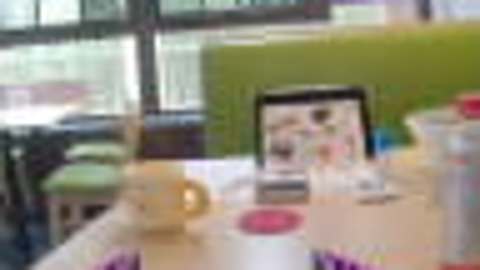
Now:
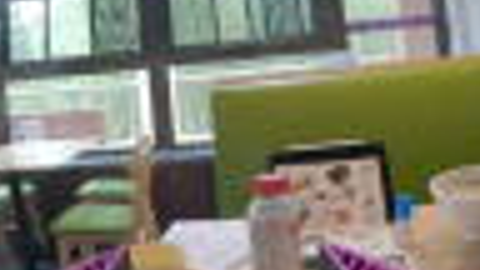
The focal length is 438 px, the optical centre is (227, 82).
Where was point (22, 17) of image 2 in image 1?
out of view
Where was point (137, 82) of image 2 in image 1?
[123, 52]
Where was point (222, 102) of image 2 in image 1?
[210, 58]
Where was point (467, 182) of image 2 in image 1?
[443, 119]
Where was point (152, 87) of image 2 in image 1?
[138, 54]
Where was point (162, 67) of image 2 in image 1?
[148, 35]
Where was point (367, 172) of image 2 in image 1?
[348, 113]
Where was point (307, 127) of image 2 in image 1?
[291, 83]
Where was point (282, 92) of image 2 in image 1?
[268, 49]
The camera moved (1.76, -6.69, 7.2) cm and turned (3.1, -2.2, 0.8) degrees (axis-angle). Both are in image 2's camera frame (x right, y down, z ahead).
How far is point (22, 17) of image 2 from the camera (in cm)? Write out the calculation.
Match in image 1: out of view, so can't triangulate
Estimated depth ≈ 334.4 cm
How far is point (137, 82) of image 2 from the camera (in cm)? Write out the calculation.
Match in image 1: (123, 52)
Lens distortion: small
Without the rotation = (123, 52) rotated by (-3.1, 2.2, -0.8) degrees = (141, 77)
Shift in y = 77 − 82 = -5 px, too small to triangulate
Estimated depth ≈ 341.8 cm
